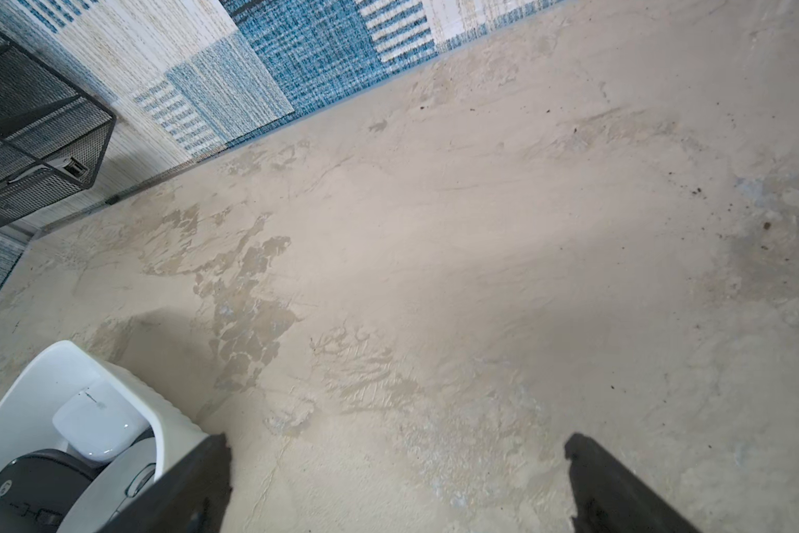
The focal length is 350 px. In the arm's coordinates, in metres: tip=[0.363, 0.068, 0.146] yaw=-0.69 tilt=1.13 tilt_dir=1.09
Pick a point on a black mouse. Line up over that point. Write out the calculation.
Black mouse: pixel (28, 496)
Spot straight below the gripper: (492, 497)
Error right in the picture: about -0.330 m
Error up in the picture: about 0.001 m
Picture right, in the arm's axes = (cos(yaw), sin(yaw)) = (cos(-0.69), sin(-0.69)) = (0.771, -0.637)
Picture up, in the arm's axes = (-sin(yaw), cos(yaw)) = (0.637, 0.771)
Move = error right * picture right + error up * picture up = -0.330 * (0.771, -0.637) + 0.001 * (0.637, 0.771) = (-0.254, 0.211) m
Target = tip + move = (0.363, 0.068) + (-0.254, 0.211) = (0.109, 0.279) m
Length of the move = sqrt((-0.254)^2 + 0.211^2) = 0.330 m
Lined up to begin with (within 0.02 m)? 0.330 >= 0.02, so no
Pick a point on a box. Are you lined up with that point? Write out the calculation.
Box: pixel (38, 383)
Spot straight below the gripper: (492, 497)
Error right in the picture: about -0.386 m
Error up in the picture: about 0.083 m
Picture right, in the arm's axes = (cos(yaw), sin(yaw)) = (cos(-0.69), sin(-0.69)) = (0.771, -0.637)
Picture up, in the arm's axes = (-sin(yaw), cos(yaw)) = (0.637, 0.771)
Move = error right * picture right + error up * picture up = -0.386 * (0.771, -0.637) + 0.083 * (0.637, 0.771) = (-0.245, 0.310) m
Target = tip + move = (0.363, 0.068) + (-0.245, 0.310) = (0.118, 0.378) m
Length of the move = sqrt((-0.245)^2 + 0.310^2) = 0.395 m
Lined up (within 0.02 m)? 0.395 >= 0.02, so no
